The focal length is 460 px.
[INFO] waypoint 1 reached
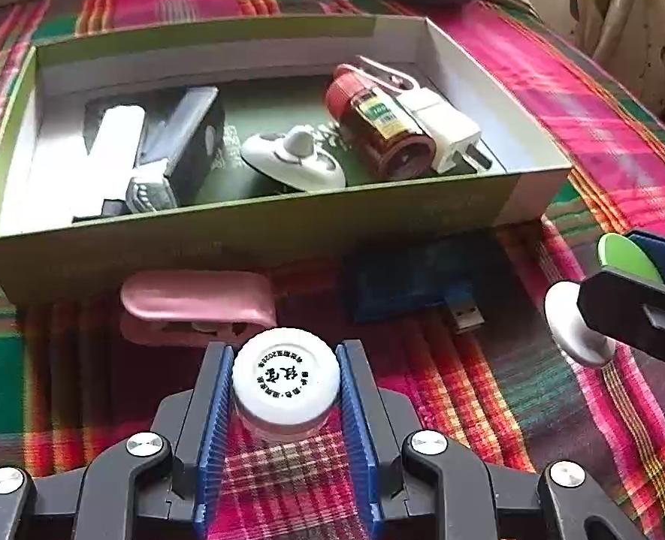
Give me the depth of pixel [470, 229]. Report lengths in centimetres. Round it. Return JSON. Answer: {"result_cm": 20}
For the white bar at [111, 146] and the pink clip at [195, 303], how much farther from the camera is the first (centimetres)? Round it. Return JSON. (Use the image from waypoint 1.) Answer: {"result_cm": 5}
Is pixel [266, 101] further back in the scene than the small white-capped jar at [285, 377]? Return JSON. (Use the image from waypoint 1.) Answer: {"result": true}
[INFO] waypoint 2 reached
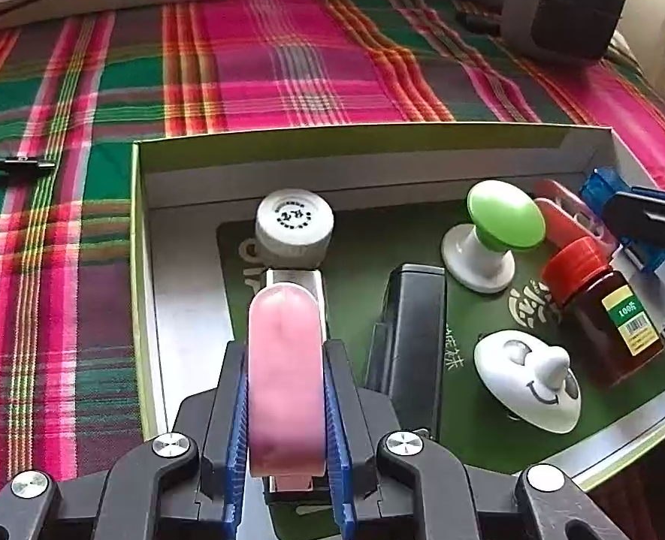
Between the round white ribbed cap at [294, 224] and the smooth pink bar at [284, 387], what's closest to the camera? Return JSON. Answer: {"result": "smooth pink bar"}
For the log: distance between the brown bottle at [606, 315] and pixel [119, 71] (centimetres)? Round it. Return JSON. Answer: {"result_cm": 27}
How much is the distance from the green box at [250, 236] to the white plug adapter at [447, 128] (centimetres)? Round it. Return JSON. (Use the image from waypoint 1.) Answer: {"result_cm": 12}
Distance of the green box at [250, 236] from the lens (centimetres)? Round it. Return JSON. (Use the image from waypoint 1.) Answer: {"result_cm": 15}
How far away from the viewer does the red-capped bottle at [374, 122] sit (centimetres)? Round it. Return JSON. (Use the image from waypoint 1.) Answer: {"result_cm": 19}
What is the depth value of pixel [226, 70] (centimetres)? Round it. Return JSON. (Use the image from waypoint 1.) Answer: {"result_cm": 24}
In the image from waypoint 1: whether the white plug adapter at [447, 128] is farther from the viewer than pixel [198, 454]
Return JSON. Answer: {"result": true}
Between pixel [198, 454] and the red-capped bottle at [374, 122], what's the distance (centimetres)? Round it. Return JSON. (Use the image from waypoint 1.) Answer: {"result_cm": 16}
